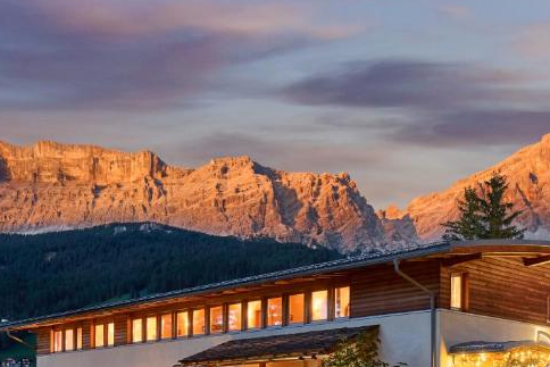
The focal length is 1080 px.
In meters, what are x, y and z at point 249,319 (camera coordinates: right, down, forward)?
(-0.92, 4.91, 38.70)

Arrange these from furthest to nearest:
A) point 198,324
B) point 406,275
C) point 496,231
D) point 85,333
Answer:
1. point 496,231
2. point 85,333
3. point 198,324
4. point 406,275

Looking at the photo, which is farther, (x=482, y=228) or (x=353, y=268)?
(x=482, y=228)

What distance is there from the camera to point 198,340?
41020mm

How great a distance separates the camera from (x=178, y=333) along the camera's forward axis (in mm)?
43055

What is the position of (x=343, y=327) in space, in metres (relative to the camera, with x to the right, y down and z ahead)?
(2.16, 4.53, 33.67)

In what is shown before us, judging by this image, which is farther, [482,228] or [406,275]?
[482,228]

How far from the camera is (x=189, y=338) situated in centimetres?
4166

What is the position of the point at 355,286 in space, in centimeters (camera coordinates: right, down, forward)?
(255, 329, 3417)

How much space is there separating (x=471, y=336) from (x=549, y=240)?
4.21 meters

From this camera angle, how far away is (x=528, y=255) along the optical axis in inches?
1357

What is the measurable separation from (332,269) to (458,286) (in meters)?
3.93

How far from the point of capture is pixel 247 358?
112ft

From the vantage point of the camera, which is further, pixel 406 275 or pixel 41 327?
pixel 41 327

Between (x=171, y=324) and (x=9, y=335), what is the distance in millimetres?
17224

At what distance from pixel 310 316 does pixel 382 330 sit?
3721 millimetres

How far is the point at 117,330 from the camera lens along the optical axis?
156ft

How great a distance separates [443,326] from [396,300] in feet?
6.38

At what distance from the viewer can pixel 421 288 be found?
3184cm

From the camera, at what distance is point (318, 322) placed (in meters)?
35.1

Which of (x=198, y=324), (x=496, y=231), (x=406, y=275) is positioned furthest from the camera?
(x=496, y=231)

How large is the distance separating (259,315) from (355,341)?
7004mm

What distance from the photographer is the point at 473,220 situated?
7841cm
